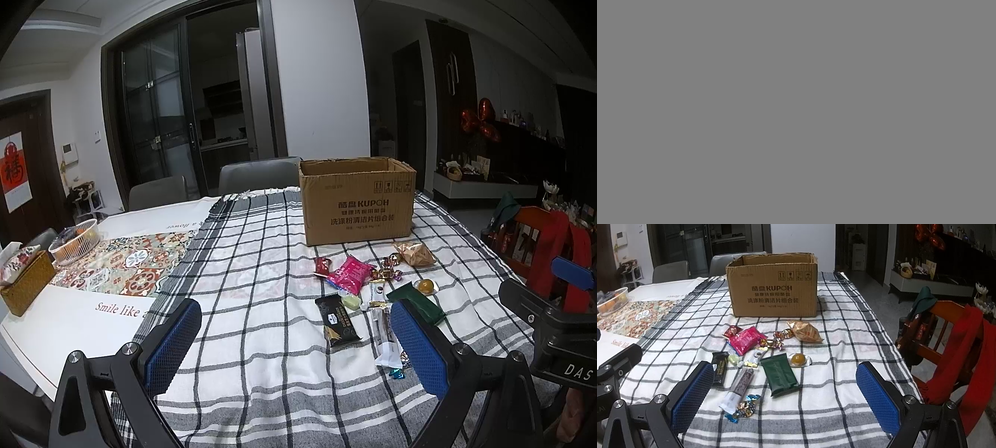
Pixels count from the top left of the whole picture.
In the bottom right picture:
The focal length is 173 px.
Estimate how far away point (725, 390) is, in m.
0.26
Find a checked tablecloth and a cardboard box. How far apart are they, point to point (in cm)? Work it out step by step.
Checked tablecloth: at (810, 412), depth ≈ 22.3 cm
Cardboard box: at (774, 289), depth ≈ 43.0 cm
Gap across the image ≈ 21.5 cm
Depth gap = 43.0 - 22.3 = 20.7 cm
Distance = sqrt(gap across the image^2 + depth gap^2) = sqrt(21.5^2 + 20.7^2) = 29.8 cm
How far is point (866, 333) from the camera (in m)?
0.38
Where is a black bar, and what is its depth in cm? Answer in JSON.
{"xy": [719, 370], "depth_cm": 29.7}
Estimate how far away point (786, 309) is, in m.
0.46
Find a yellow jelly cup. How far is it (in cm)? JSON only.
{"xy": [800, 359], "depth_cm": 31.4}
